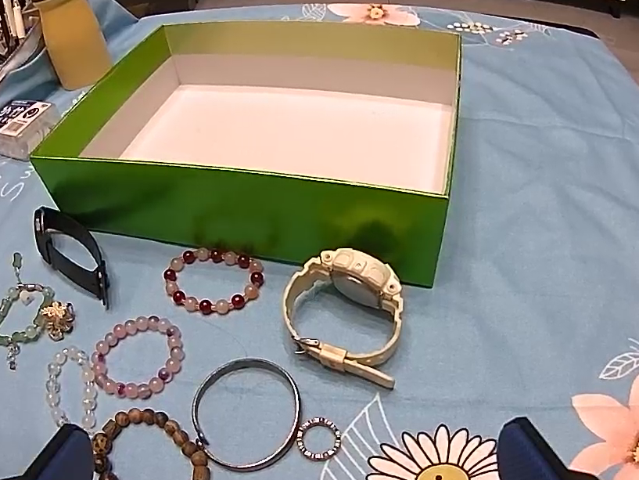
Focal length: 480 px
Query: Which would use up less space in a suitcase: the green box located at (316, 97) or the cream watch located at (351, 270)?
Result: the cream watch
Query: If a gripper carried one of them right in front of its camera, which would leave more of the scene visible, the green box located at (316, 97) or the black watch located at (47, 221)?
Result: the black watch
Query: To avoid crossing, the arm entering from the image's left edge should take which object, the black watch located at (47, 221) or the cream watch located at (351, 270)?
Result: the black watch
